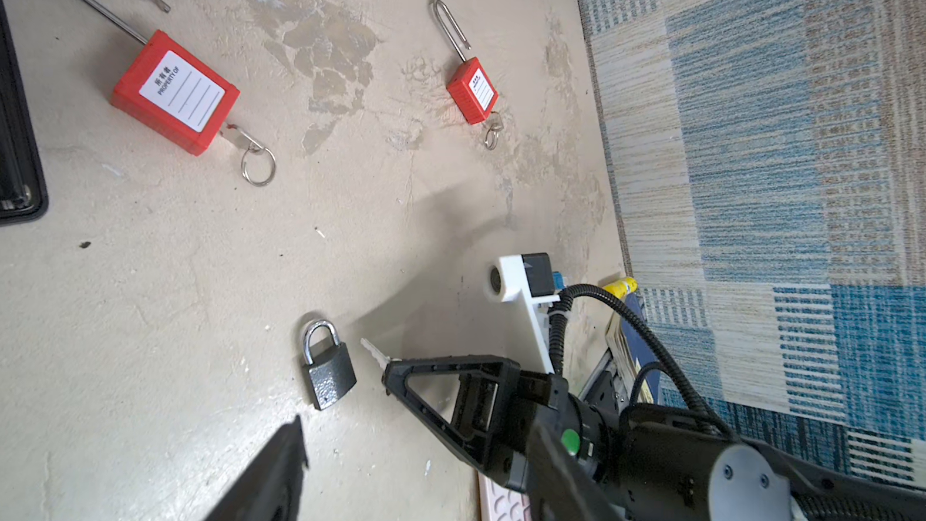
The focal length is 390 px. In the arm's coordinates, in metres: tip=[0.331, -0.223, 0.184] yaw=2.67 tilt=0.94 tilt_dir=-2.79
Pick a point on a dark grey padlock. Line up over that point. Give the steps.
Dark grey padlock: at (327, 369)
Spot straight below the gripper: (199, 363)
Error right in the picture ≈ 0.074 m
Error up in the picture ≈ -0.011 m
Picture right, in the arm's axes = (cos(yaw), sin(yaw)) = (cos(2.67), sin(2.67)) = (-0.891, 0.454)
Picture up, in the arm's axes = (-sin(yaw), cos(yaw)) = (-0.454, -0.891)
Move = error right × picture right + error up × picture up = 0.074 × (-0.891, 0.454) + (-0.011) × (-0.454, -0.891) = (-0.061, 0.043) m
Target = tip + move = (0.331, -0.223) + (-0.061, 0.043) = (0.270, -0.180) m
Length of the move = √((-0.061)² + 0.043²) = 0.075 m
Already lined up (within 0.02 m)? 0.075 ≥ 0.02, so no
